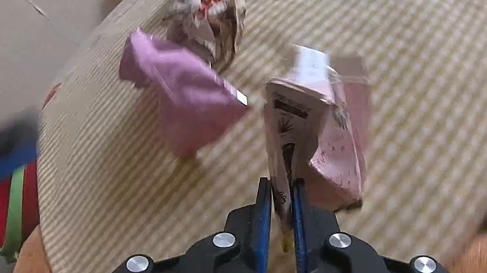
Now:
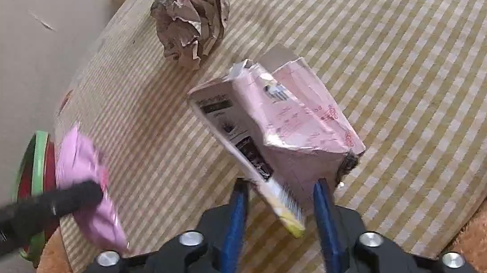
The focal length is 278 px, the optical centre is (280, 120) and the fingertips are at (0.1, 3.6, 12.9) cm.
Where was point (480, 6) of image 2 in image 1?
out of view
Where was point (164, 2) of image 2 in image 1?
[181, 17]
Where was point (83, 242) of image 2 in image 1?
[66, 248]
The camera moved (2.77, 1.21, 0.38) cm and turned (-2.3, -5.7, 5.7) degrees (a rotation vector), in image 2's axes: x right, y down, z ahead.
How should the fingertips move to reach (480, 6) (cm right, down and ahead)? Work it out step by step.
In image 1: out of view, so can't triangulate
Depth by eye ≈ 13.5 cm
Right of the camera ≈ 13.1 cm
Down from the camera ≈ -7.5 cm
From the fingertips = (right, down, depth) − fingertips = (13.1, -7.5, 13.5) − (0.1, 3.6, 12.9) = (13.0, -11.1, 0.6) cm
Would closing now pinch that exact spot? no
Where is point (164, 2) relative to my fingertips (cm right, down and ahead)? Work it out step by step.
In image 1: (181, 17)
Lens distortion: too large to triangulate
Depth by eye ≈ 19.0 cm
Right of the camera ≈ -9.2 cm
Down from the camera ≈ -9.3 cm
From the fingertips = (right, down, depth) − fingertips = (-9.2, -9.3, 19.0) − (0.1, 3.6, 12.9) = (-9.3, -12.9, 6.1) cm
Would closing now pinch that exact spot? no
